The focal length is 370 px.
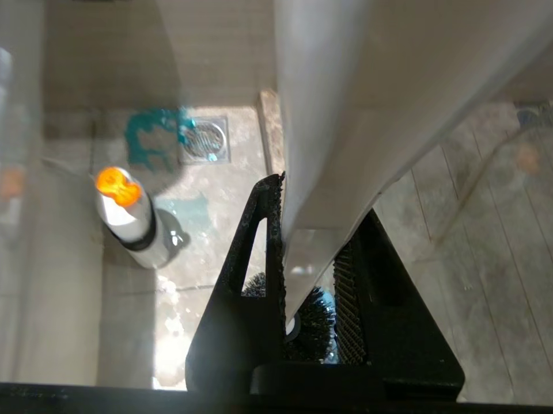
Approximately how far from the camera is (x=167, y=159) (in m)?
0.706

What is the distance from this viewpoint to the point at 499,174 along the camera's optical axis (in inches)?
31.43

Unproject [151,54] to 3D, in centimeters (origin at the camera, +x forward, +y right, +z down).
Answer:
(60.4, -20.6, -25.1)

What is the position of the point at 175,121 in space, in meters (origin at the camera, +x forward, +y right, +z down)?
(0.740, -0.203, -0.171)

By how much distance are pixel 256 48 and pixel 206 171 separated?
24.1 centimetres

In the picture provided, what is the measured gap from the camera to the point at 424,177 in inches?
29.80

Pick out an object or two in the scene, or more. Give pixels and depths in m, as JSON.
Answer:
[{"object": "floor drain", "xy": [204, 138], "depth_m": 0.738}, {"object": "cleaner bottle", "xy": [132, 221], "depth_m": 0.433}]

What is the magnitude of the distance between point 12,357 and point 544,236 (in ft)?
2.933

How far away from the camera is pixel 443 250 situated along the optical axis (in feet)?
2.328

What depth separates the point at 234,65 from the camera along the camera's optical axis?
0.657m

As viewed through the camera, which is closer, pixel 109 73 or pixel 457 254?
pixel 109 73

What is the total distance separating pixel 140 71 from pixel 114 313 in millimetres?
411

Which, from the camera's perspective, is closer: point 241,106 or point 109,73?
point 109,73

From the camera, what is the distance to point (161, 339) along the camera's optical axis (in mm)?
592

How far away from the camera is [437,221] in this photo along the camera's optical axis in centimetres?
72.8

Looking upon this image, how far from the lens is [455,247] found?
0.717 metres

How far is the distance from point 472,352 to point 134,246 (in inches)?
22.84

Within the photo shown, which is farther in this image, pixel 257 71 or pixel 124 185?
pixel 257 71
